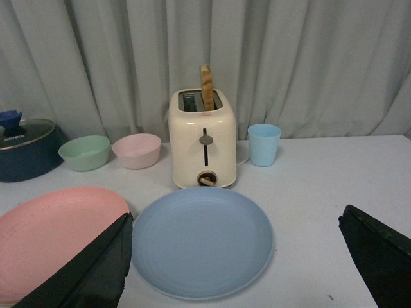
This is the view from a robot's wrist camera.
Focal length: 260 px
right shift needed to reach the blue plate at pixel [200, 240]? Write 1 for yes and 0 for no.

0

how much further does the gripper need to advance to be level with the blue plate at pixel [200, 240]
Report lengths in cm.

~22 centimetres

